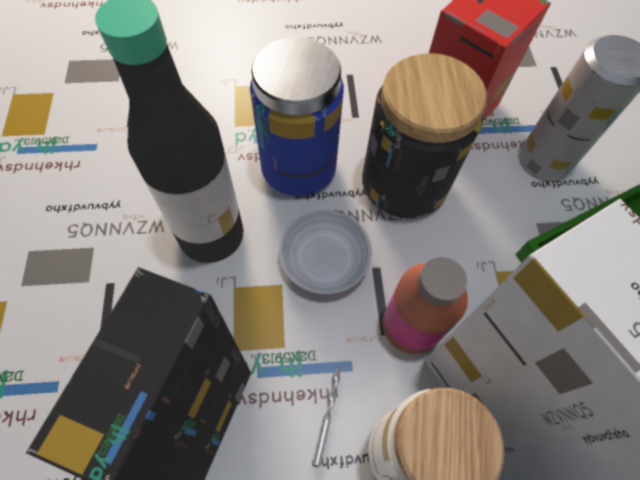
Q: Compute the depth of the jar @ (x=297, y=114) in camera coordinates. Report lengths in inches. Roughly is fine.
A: Looks like 14in.
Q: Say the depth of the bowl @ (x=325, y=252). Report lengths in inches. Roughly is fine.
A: About 17in from the camera.
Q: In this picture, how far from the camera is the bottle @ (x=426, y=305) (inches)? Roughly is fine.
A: It's roughly 13in from the lens.
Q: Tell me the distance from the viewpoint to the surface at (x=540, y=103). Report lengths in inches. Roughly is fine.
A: Depth: 20in.
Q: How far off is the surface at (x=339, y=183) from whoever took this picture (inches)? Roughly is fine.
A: I'd estimate 18in.
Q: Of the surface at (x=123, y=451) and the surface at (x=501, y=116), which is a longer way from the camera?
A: Farther: the surface at (x=501, y=116)
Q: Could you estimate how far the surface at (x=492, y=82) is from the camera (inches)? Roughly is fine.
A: Roughly 17in.
